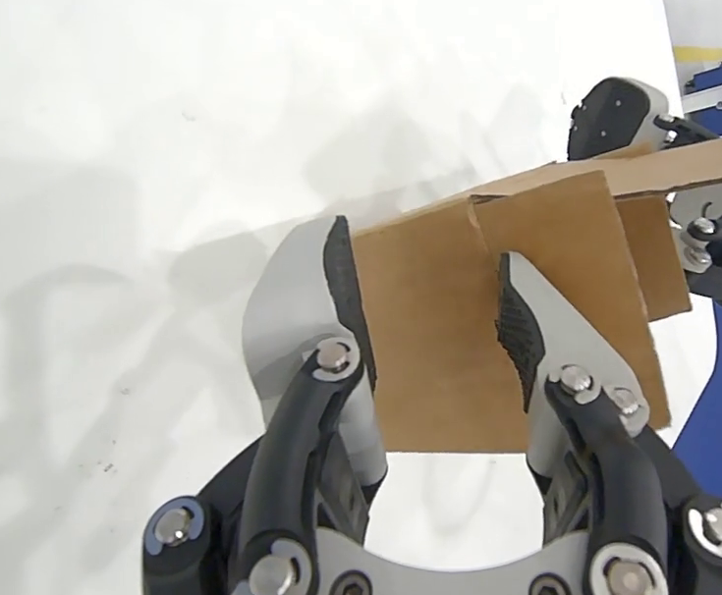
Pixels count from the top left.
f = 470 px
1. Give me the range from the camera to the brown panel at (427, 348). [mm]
It's roughly 157 millimeters from the lens.
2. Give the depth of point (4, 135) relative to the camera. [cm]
Point (4, 135) sits about 14.4 centimeters away.
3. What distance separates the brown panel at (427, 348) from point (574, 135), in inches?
Close to 6.5 inches.
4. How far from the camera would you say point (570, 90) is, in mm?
Point (570, 90) sits about 334 millimeters away.
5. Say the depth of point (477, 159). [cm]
Around 26.8 centimeters.
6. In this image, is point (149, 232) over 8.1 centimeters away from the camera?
Yes
